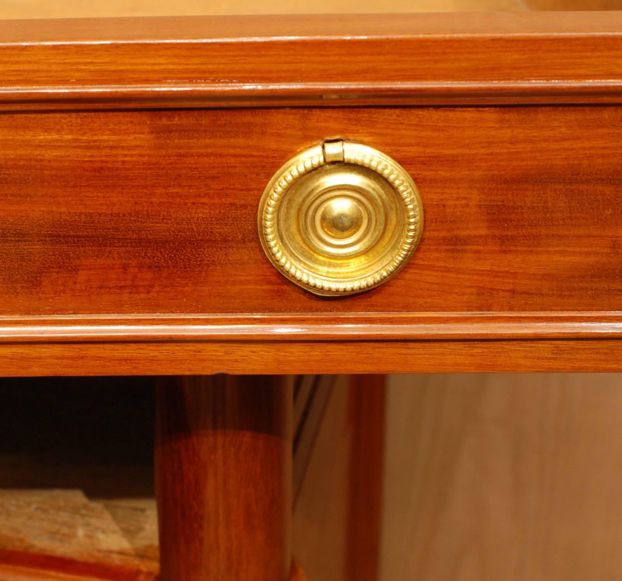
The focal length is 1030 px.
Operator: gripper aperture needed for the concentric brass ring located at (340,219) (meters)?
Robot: 0.053
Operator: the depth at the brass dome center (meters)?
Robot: 0.330
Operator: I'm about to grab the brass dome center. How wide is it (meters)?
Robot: 0.015
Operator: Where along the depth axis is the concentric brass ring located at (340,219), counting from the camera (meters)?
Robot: 0.330
